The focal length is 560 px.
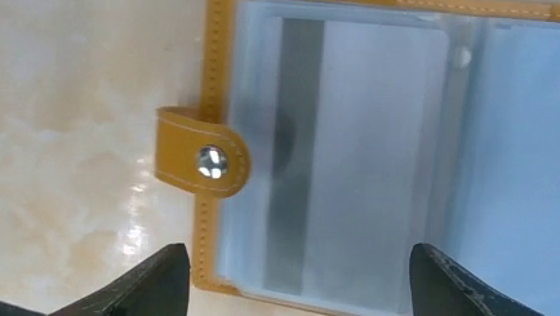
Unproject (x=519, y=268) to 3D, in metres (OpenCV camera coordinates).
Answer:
(0.071, 0.033, 0.161)

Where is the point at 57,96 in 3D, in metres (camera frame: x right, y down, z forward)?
(-0.077, -0.021, 0.199)

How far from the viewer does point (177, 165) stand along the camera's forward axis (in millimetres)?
173

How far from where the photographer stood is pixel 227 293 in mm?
196

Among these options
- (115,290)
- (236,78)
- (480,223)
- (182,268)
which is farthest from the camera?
(236,78)

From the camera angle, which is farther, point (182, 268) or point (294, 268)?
point (294, 268)

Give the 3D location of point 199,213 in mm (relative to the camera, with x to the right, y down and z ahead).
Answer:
(-27, 19, 193)

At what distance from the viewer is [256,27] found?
0.579 ft

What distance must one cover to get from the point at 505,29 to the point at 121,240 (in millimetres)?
145

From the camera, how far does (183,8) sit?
7.19 inches

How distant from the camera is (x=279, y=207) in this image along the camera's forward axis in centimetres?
18.1

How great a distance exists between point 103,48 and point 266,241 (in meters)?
0.085

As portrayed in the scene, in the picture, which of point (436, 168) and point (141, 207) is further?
point (141, 207)

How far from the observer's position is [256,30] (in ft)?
0.580

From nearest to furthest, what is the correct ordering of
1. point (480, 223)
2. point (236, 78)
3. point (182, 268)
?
point (182, 268)
point (480, 223)
point (236, 78)

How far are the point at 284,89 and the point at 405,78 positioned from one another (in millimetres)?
37

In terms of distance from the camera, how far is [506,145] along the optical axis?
0.156 metres

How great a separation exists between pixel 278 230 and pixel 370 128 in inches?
1.83

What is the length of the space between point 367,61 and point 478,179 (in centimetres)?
4.7

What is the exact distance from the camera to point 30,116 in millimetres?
203

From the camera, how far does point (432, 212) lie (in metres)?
0.164

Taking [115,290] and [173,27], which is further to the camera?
[173,27]
